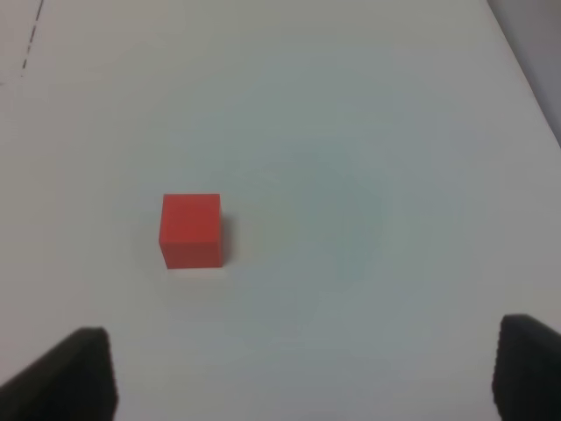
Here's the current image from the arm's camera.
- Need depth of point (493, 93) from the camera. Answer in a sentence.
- I'd estimate 20.8 in.
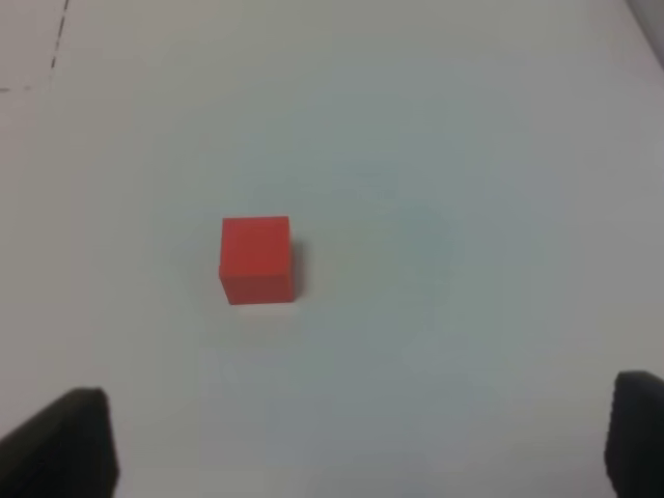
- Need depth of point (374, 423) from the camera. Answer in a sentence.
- I'd estimate 14.1 in.
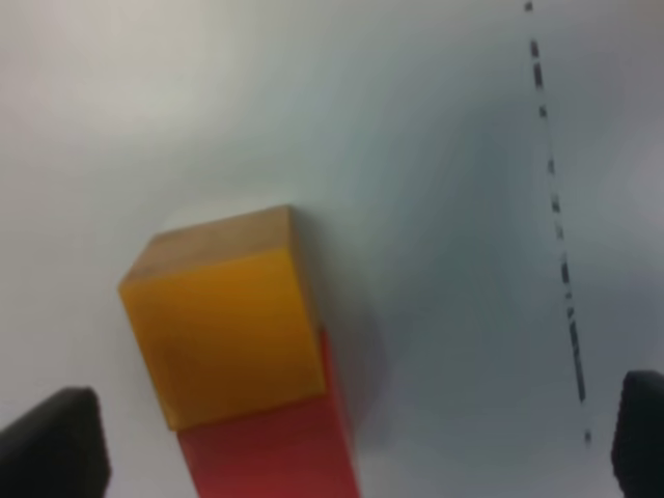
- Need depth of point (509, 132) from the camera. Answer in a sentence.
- I'd estimate 7.3 in.
